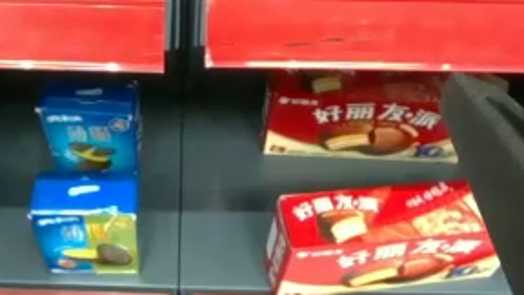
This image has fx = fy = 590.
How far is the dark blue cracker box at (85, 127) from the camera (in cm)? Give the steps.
Physical span ≈ 9.7 cm
Opposite edges: (44, 127), (139, 127)
Apparent span = 139 - 44 = 95 px
Distance = focal length · physical span / apparent span = 590 · 9.7 / 95 = 60.2 cm
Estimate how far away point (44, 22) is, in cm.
29.6
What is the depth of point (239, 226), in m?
0.65
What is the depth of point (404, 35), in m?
0.29
